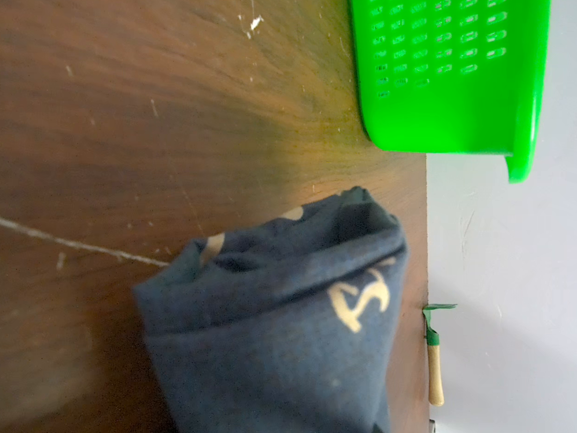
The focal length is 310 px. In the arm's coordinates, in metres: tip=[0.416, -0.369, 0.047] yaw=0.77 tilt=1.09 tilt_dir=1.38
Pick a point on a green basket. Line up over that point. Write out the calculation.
Green basket: pixel (451, 9)
Going straight down, the gripper lands at: (221, 398)
Offset right in the image: about 0.113 m
Offset up in the image: about 0.175 m
Image right, in the arm's axes = (cos(yaw), sin(yaw)) = (cos(0.77), sin(0.77)) = (0.718, 0.696)
Image up, in the arm's axes = (-sin(yaw), cos(yaw)) = (-0.696, 0.718)
Move = offset right * image right + offset up * image up = 0.113 * (0.718, 0.696) + 0.175 * (-0.696, 0.718) = (-0.041, 0.204) m
New position = tip + move = (0.416, -0.369) + (-0.041, 0.204) = (0.375, -0.165) m
Length of the move = sqrt((-0.041)^2 + 0.204^2) = 0.208 m
Lined up to begin with (within 0.02 m)? 0.208 >= 0.02, so no
